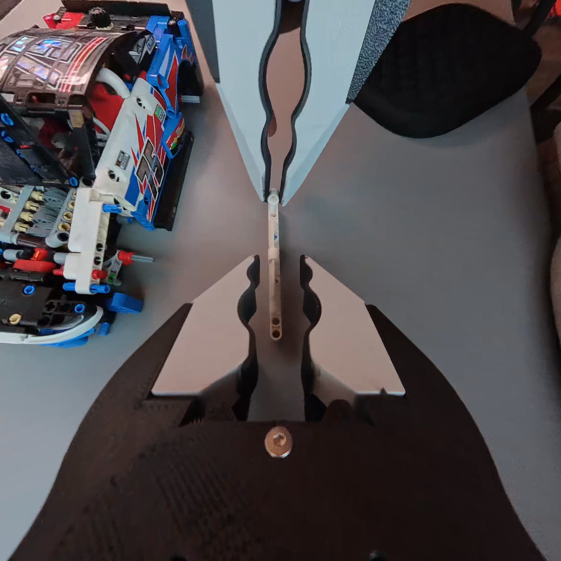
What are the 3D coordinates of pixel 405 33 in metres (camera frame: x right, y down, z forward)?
(0.121, -0.240, 0.228)

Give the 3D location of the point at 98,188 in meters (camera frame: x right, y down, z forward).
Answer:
(-0.107, -0.054, 0.139)

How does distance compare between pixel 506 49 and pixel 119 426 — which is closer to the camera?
pixel 119 426

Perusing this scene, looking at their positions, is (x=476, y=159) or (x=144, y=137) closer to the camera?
(x=144, y=137)

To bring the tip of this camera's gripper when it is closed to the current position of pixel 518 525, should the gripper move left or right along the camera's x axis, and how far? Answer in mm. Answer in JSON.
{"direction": "right", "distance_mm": 43}

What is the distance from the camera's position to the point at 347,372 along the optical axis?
2.71 inches

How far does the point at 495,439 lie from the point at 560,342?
74mm

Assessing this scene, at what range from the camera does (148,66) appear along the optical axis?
178mm

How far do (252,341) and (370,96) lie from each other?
243 mm

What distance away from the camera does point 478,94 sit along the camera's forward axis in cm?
20.4

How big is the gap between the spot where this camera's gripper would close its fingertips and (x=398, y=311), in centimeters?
8.8

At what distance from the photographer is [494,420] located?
0.137m

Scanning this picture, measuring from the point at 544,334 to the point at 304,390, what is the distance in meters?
0.159

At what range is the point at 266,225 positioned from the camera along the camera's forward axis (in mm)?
183

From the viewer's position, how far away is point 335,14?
9.2cm

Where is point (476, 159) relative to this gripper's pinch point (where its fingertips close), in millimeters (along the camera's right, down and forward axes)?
(168, -89, 49)

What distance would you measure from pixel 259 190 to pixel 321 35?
7.5cm

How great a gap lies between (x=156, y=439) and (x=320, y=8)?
153 millimetres

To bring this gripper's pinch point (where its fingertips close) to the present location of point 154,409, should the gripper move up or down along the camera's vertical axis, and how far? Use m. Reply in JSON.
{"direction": "down", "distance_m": 0.047}

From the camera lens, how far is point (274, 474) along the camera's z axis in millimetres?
45

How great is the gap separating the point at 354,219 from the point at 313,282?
0.099 meters

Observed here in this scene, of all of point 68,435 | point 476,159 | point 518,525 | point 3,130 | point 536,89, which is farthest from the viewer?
point 536,89

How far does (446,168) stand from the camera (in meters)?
0.199

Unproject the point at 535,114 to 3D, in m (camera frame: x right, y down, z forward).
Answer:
(0.256, -0.167, 0.236)

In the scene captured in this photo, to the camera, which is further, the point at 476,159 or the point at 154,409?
the point at 476,159

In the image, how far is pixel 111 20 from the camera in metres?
0.182

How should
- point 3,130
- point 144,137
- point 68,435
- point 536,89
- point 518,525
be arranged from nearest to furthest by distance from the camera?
point 518,525, point 3,130, point 68,435, point 144,137, point 536,89
